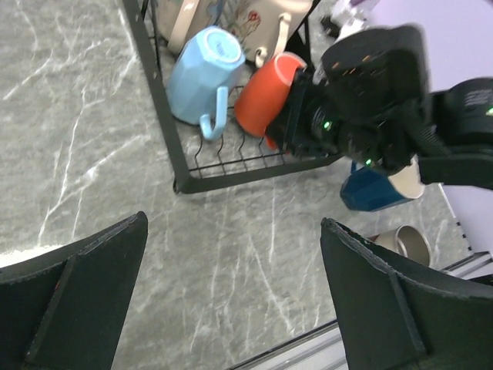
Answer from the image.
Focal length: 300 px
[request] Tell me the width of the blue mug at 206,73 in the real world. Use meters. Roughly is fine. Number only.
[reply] 0.08
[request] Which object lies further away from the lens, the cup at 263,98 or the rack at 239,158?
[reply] rack
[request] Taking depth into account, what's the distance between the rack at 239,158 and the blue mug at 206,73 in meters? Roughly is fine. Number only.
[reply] 0.15
